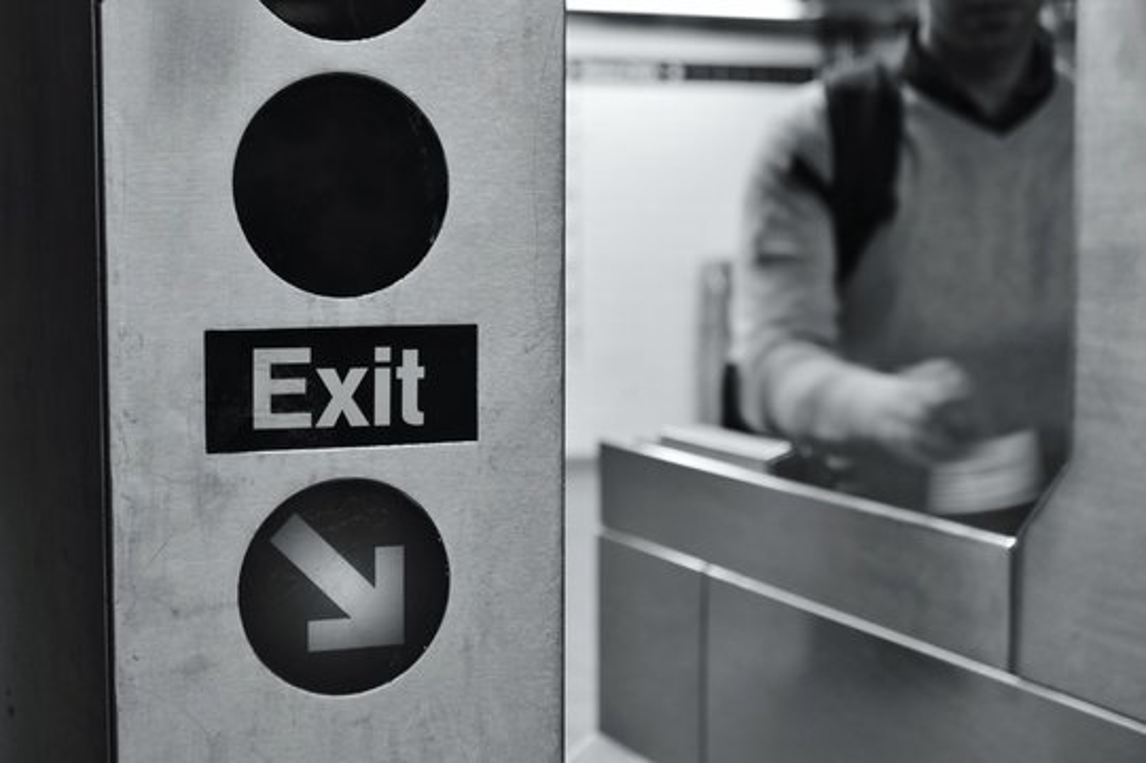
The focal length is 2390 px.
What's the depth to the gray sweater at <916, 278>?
About 237.5 cm.

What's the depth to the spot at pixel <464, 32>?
About 137.4 cm.

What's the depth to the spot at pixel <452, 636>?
About 139.6 cm.

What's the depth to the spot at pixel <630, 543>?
About 247.5 cm.

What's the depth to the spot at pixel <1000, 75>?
About 228.7 cm.

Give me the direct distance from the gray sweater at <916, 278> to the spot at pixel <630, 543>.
Looks like 40.3 cm.

